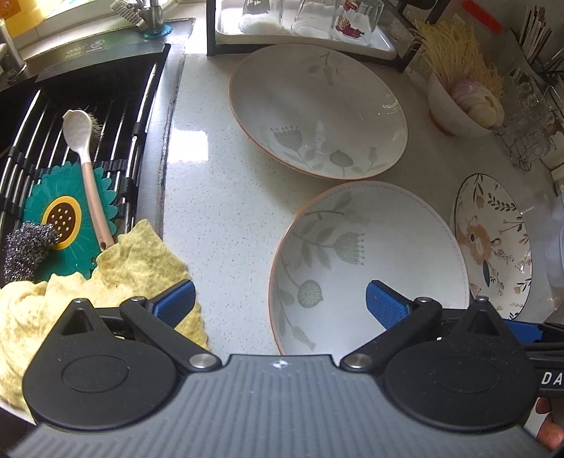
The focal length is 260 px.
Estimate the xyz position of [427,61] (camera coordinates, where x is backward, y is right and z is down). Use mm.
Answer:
(-245, 180, -196)

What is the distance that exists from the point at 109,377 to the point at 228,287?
152 millimetres

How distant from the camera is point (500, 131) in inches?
13.64

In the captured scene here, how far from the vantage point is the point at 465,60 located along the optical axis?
0.750ft

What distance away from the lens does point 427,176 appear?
0.891 feet

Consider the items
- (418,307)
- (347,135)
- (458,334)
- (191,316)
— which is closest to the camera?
(458,334)

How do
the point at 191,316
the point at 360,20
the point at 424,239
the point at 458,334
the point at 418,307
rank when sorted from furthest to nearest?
the point at 360,20, the point at 424,239, the point at 191,316, the point at 418,307, the point at 458,334

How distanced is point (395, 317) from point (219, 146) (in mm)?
203

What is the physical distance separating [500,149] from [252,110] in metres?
0.438

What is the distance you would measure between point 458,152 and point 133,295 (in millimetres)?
416

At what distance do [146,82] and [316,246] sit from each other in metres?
0.277

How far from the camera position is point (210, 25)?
0.756 ft

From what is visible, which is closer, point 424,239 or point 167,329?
point 167,329

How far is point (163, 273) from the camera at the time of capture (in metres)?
0.187

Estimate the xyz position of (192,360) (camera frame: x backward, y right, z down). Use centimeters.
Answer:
(-5.9, -2.3, 3.6)

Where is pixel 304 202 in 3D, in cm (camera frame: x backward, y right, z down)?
(-23.1, 2.1, -1.6)

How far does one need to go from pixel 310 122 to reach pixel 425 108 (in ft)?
0.657

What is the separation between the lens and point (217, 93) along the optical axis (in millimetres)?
255

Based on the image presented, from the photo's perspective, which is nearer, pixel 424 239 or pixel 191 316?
pixel 191 316

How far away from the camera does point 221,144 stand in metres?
0.235

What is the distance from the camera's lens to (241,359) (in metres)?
0.060

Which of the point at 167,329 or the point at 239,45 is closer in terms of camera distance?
the point at 167,329

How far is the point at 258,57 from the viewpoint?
0.239 metres
